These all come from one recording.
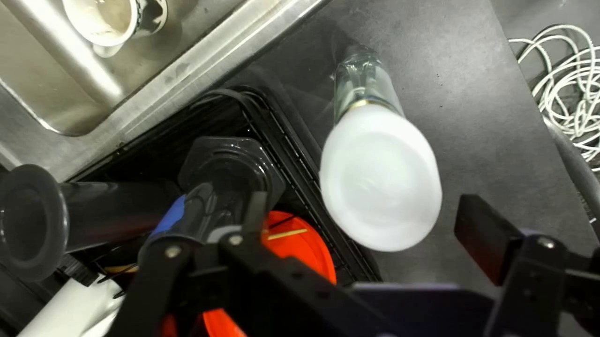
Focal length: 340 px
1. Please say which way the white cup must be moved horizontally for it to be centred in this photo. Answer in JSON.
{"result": "right"}
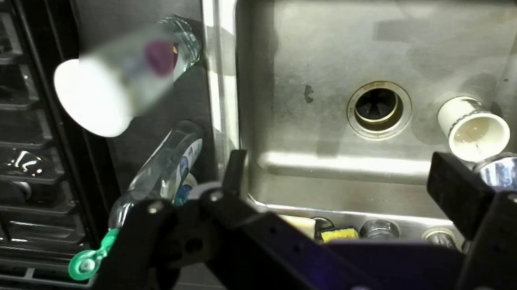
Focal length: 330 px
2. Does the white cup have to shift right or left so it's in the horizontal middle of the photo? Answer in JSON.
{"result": "left"}
